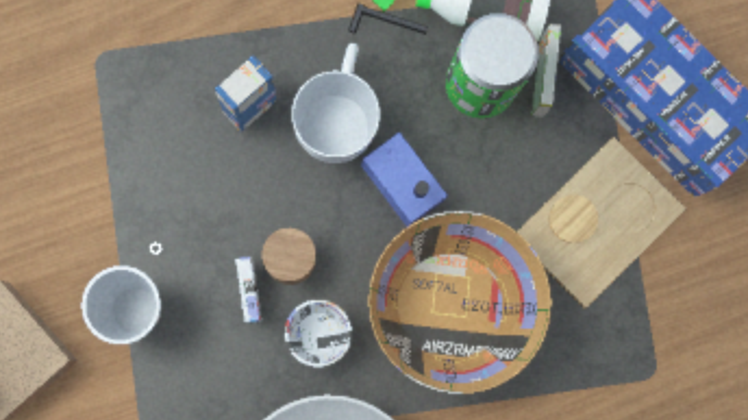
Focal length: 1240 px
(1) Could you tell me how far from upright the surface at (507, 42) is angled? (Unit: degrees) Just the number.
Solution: 90
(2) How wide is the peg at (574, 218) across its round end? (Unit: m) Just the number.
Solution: 0.04
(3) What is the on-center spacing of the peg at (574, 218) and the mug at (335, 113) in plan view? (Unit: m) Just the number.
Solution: 0.23
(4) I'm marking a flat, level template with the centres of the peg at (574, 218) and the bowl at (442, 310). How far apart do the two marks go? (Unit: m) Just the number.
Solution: 0.14
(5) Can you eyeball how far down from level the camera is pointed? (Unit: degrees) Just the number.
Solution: 82
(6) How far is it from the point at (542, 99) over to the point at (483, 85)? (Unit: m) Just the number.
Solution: 0.09
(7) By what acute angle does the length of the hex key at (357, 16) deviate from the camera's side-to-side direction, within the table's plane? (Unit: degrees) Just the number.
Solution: 18
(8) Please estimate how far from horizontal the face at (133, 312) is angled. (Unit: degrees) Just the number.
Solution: 0
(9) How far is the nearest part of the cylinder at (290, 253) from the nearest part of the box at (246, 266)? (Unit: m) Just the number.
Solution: 0.01
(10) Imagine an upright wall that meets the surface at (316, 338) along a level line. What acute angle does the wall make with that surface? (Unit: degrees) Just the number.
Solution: 89
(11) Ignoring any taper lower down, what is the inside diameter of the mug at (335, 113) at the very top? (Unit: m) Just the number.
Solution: 0.07
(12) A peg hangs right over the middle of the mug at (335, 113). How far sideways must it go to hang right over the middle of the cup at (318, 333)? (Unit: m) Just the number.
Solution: 0.19
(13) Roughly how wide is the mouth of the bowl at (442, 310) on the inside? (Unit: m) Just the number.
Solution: 0.15
